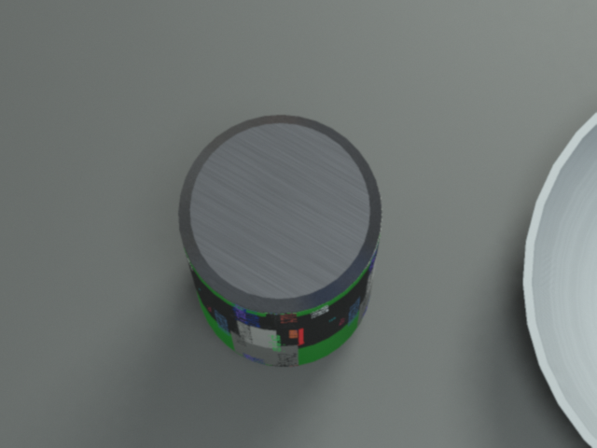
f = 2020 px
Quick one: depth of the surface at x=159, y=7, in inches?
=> It's roughly 31.3 inches from the lens.
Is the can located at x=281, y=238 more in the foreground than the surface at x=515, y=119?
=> yep
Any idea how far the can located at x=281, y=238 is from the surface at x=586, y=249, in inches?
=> Estimated: 6.2 inches.
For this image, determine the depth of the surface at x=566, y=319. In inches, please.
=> Looks like 29.4 inches.
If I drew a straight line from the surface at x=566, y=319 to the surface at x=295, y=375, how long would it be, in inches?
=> About 4.1 inches apart.
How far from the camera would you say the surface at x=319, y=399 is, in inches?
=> About 30.0 inches.
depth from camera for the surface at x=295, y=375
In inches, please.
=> Close to 30.0 inches.
